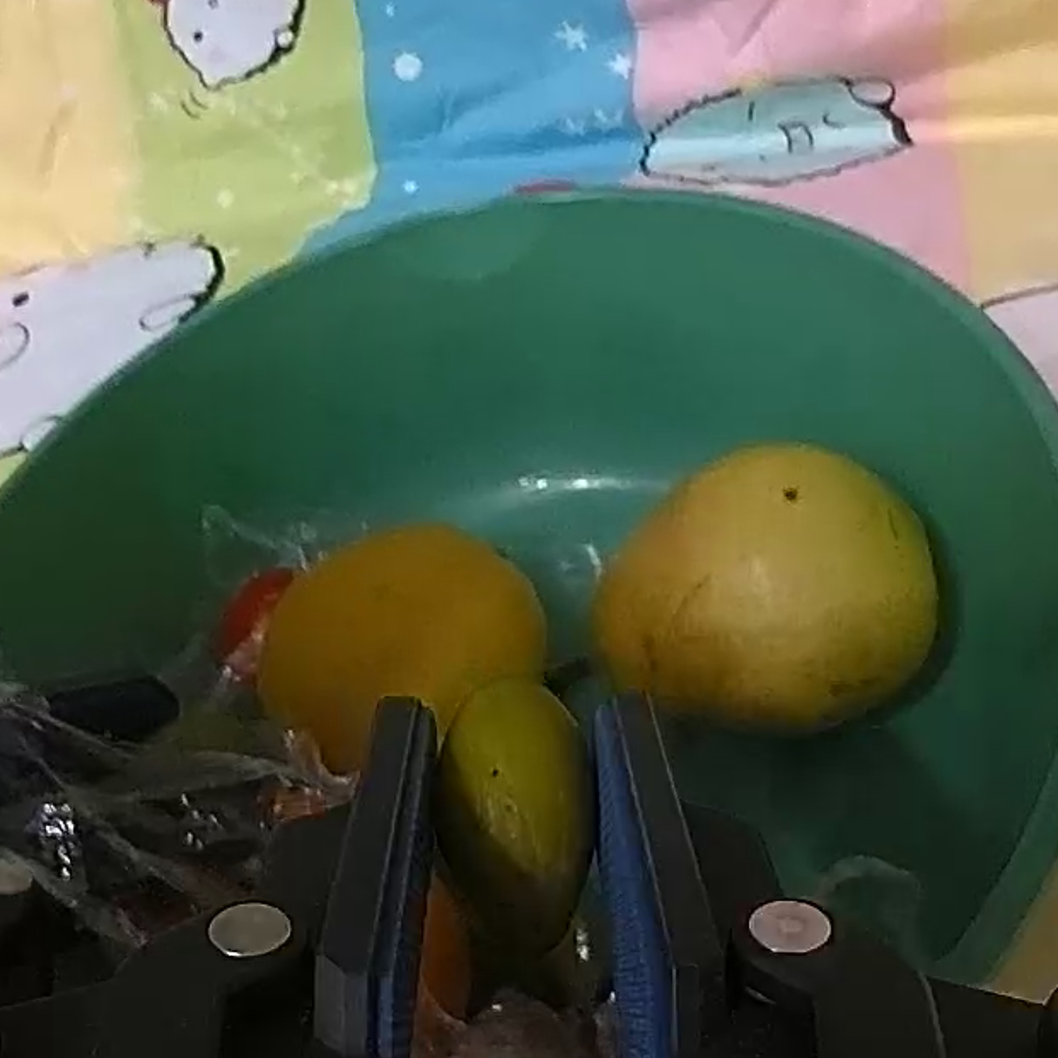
the yellow-green fruit at <768, 596> span across (centimeters): 6.2
farther target (the green bowl at <512, 372>, the yellow-green fruit at <768, 596>): green bowl
